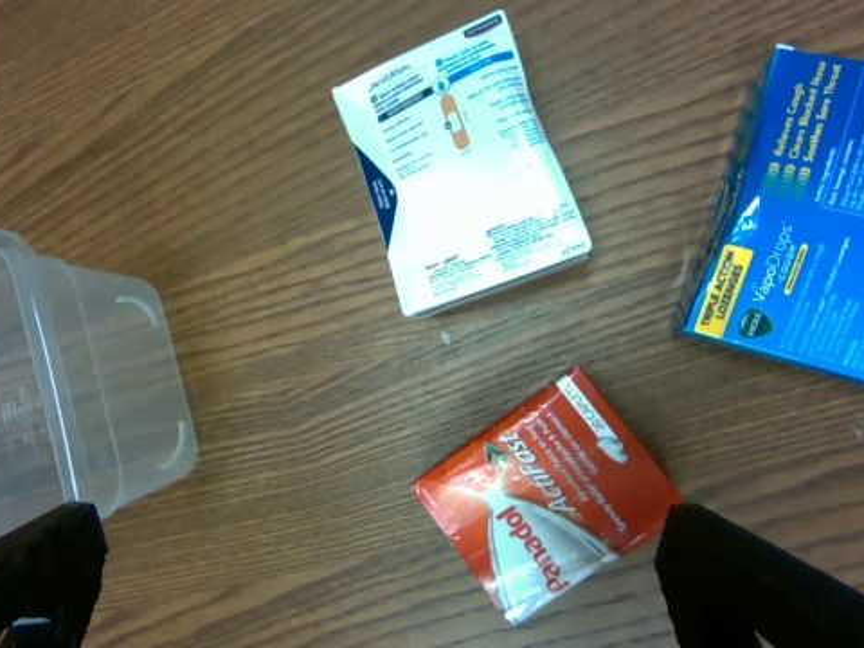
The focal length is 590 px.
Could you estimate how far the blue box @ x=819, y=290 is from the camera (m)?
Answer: 0.208 metres
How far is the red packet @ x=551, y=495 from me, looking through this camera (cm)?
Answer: 23.4 centimetres
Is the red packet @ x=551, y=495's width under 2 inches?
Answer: No
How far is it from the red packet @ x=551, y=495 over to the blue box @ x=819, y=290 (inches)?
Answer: 4.8 inches
